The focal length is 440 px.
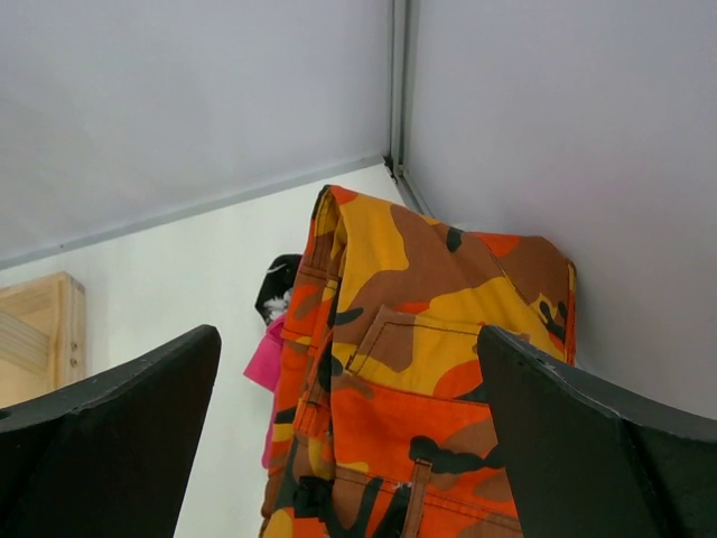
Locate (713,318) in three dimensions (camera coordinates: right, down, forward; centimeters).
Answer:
(23.1, 3.0, 28.3)

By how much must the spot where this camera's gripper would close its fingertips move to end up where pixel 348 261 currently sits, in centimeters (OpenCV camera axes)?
(-0.3, -2.8, 16.4)

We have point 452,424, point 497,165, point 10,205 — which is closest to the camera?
point 452,424

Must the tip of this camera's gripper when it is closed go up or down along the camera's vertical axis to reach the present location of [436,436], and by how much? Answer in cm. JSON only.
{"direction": "down", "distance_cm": 9.6}

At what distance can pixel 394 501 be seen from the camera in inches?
11.39

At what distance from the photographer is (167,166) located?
0.652m

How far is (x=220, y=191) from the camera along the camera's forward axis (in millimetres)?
721

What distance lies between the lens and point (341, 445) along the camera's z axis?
302 mm

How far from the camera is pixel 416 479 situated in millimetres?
294

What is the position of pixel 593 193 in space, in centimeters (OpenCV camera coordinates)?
(19.1, -6.5, 35.5)

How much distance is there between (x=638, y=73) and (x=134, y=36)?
0.512 meters

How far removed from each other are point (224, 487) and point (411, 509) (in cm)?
29.0

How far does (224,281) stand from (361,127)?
33.2 centimetres

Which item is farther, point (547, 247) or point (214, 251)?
point (214, 251)

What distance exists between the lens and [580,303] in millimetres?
414

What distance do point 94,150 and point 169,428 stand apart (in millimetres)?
613

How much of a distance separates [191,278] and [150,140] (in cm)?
20.1

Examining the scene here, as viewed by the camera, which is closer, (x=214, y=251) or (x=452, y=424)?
(x=452, y=424)

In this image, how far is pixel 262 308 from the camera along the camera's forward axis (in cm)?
47.0

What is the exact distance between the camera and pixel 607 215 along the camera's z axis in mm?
346

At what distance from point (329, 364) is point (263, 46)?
1.431 feet

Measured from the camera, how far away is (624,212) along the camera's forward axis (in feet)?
1.077

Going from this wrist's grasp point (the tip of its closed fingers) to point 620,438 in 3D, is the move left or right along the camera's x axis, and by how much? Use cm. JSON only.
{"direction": "right", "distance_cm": 4.6}

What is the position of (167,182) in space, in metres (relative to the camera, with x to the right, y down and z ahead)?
(-0.294, -0.140, 0.674)

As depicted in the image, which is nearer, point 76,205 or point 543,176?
point 543,176

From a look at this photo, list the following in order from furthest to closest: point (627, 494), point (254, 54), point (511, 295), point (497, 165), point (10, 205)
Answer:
point (10, 205) → point (254, 54) → point (497, 165) → point (511, 295) → point (627, 494)

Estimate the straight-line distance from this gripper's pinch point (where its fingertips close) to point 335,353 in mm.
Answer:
171
